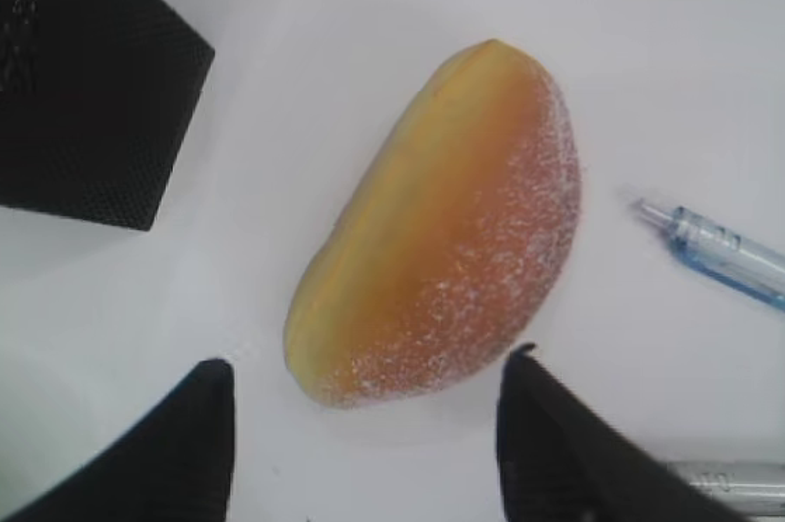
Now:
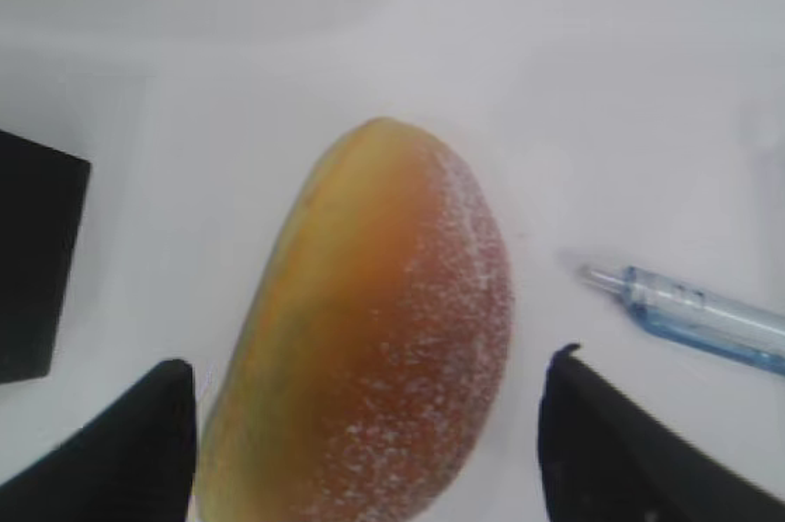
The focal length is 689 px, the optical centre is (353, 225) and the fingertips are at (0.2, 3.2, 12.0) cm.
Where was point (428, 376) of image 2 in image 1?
[512, 251]
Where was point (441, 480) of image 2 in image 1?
[503, 339]
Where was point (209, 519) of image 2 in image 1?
[296, 354]
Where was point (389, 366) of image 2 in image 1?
[480, 239]
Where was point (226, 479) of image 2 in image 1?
[319, 316]
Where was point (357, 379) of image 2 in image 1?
[451, 246]
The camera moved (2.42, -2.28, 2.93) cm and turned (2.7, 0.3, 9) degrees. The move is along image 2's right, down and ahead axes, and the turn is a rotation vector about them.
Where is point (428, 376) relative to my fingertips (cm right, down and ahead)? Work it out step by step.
Match in image 1: (512, 251)
Lens distortion: small
Corrected for the turn = (512, 251) rotated by (-2.7, -0.3, -9) degrees = (513, 258)
Disparity in y = 258 - 376 = -118 px
Pixels from centre = 258 - 225 = 33 px
Depth = (focal length · move down - pixels from centre · move ahead) / disparity = (689 · (-2.28) - 33 · 2.93) / (-118) = (-1570.92 - 96.69) / (-118) = -1667.61 / (-118) = 14.1 cm
Right of the camera = (x - centre x) · depth / focal length = (428 - 353) · 14.1 / 689 = 1.5 cm
Down from the camera = (y - centre y) · depth / focal length = (376 - 225) · 14.1 / 689 = 3.1 cm
From the fingertips = (right, down, depth) - fingertips = (1.5, 3.1, 14.1) - (0.2, 3.2, 12.0) = (1.3, -0.1, 2.1) cm
Between the fingers? no
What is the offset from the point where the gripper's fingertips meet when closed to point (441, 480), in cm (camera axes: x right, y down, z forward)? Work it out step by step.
Match in image 1: (503, 339)
Lens distortion: small
Corrected for the turn = (503, 339) rotated by (-2.7, -0.3, -9) degrees = (519, 347)
Disparity in y = 347 - 480 = -133 px
Pixels from centre = 347 - 225 = 122 px
Depth = (focal length · move down - pixels from centre · move ahead) / disparity = (689 · (-2.28) - 122 · 2.93) / (-133) = (-1570.92 - 357.46) / (-133) = -1928.38 / (-133) = 14.5 cm
Right of the camera = (x - centre x) · depth / focal length = (441 - 353) · 14.5 / 689 = 1.9 cm
Down from the camera = (y - centre y) · depth / focal length = (480 - 225) · 14.5 / 689 = 5.4 cm
From the fingertips = (right, down, depth) - fingertips = (1.9, 5.4, 14.5) - (0.2, 3.2, 12.0) = (1.7, 2.2, 2.5) cm
Between the fingers? no
